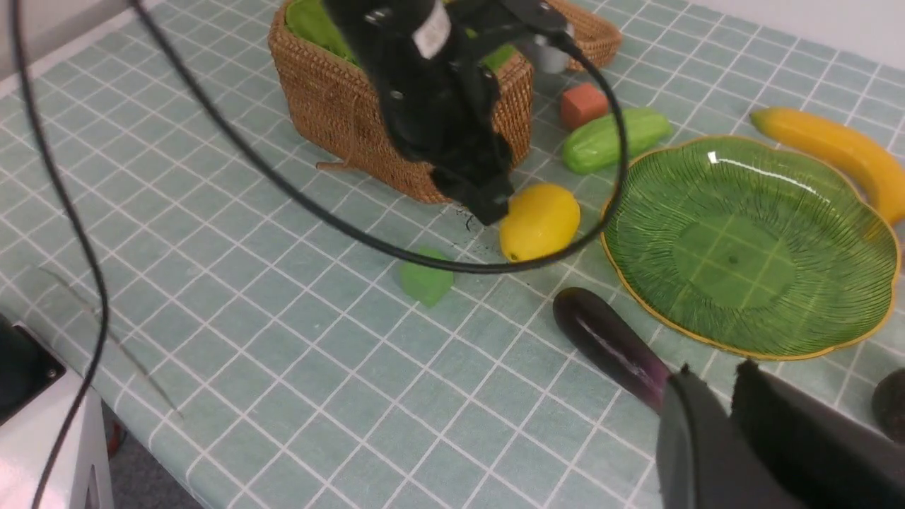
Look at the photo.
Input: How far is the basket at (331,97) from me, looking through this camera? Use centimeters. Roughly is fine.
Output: It's about 63 cm away.
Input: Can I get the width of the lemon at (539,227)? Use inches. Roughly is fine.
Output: Something like 3 in.
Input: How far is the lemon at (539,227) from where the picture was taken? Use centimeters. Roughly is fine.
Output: Approximately 57 cm.
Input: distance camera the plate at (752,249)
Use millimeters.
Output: The camera is 608 mm from the plate at (752,249).
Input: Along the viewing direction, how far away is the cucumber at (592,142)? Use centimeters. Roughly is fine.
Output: Maybe 65 cm.
